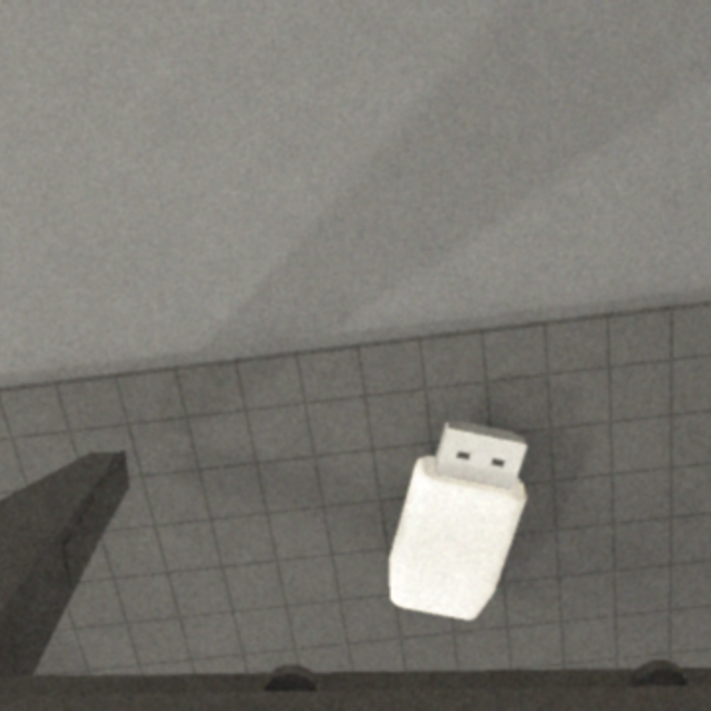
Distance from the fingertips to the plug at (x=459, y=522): 11mm.
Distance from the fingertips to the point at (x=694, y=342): 51mm.
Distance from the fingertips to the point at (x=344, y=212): 46mm.
